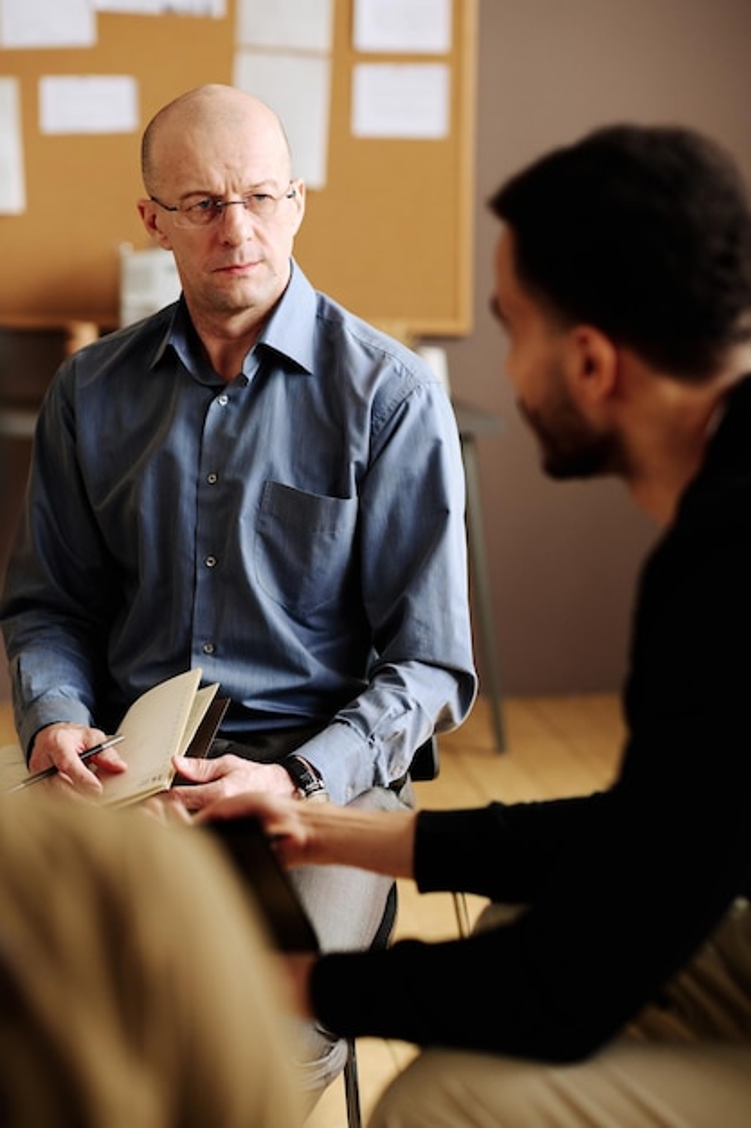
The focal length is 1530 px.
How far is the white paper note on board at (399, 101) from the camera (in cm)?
355.1
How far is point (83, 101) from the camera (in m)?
3.498
